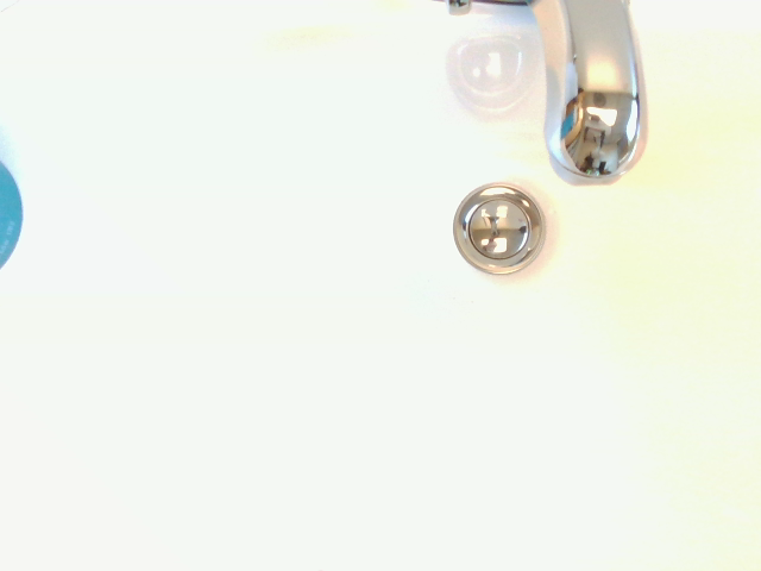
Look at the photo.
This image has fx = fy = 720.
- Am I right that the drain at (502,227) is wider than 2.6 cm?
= Yes
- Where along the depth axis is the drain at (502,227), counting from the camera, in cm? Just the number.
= 50.6
